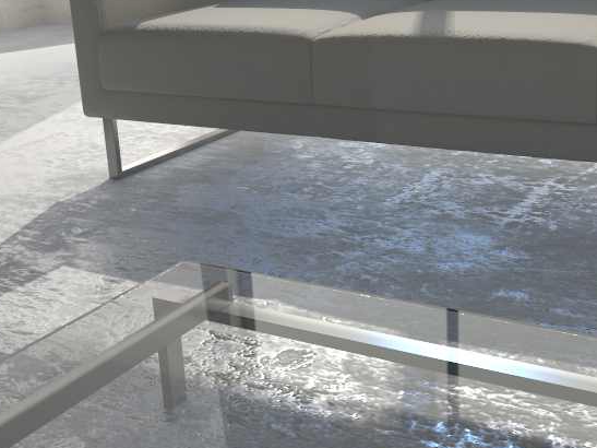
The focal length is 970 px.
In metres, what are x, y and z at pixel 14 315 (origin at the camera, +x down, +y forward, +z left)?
(0.15, 1.59, 0.47)

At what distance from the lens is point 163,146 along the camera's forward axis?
8.61 feet

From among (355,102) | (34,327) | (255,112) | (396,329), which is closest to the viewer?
(396,329)

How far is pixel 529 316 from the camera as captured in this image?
149cm

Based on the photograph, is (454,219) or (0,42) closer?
(454,219)

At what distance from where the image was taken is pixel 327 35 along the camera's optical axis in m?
1.91

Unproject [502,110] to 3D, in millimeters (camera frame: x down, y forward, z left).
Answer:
(-204, 1747, -368)

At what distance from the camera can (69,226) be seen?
6.62ft

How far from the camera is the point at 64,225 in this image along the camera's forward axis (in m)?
2.03

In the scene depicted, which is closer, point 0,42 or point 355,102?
point 355,102

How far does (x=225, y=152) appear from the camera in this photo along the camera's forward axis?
253cm

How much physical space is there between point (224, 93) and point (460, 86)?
54 centimetres

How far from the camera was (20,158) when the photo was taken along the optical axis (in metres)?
2.59

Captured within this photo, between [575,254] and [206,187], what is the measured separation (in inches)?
34.7

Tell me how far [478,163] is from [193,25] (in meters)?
0.75

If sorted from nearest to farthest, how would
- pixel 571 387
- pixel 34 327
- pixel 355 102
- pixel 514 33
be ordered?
1. pixel 571 387
2. pixel 34 327
3. pixel 514 33
4. pixel 355 102

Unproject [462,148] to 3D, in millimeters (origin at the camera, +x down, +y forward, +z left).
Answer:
(-143, 1830, -309)

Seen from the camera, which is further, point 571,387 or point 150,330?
point 150,330

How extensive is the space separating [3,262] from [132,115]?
547 mm

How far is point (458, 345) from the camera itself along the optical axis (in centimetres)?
99

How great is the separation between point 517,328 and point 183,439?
0.38 m

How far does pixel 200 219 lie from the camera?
2019 millimetres

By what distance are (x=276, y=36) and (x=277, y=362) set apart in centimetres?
112
